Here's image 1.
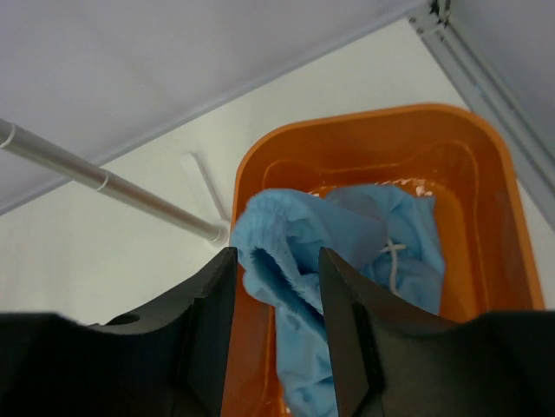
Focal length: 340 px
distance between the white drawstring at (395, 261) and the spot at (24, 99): 63.5 cm
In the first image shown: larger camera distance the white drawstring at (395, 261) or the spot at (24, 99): the spot at (24, 99)
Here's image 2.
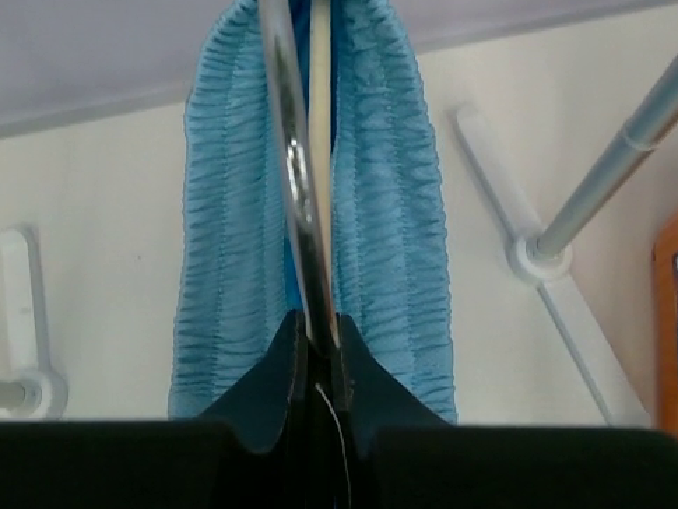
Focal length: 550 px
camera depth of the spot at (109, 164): 62.2 cm
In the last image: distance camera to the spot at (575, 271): 55.0 cm
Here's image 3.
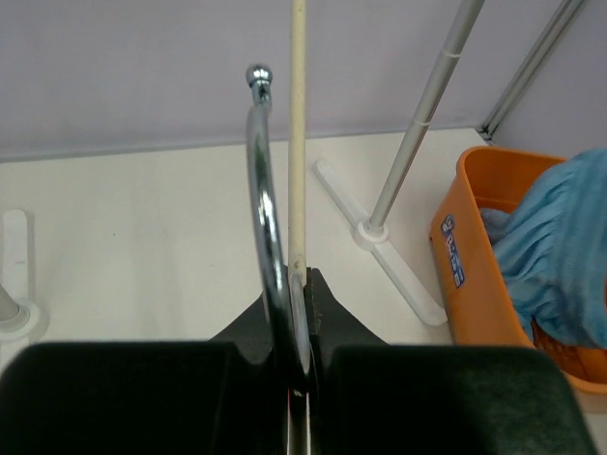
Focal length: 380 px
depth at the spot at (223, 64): 64.4 cm
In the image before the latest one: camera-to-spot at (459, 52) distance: 64.7 cm
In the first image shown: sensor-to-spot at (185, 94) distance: 64.5 cm
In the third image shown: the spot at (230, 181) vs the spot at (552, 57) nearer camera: the spot at (230, 181)
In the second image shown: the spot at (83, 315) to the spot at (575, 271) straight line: 50.8 cm
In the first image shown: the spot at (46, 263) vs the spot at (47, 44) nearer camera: the spot at (47, 44)
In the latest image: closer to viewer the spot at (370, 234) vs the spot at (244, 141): the spot at (370, 234)
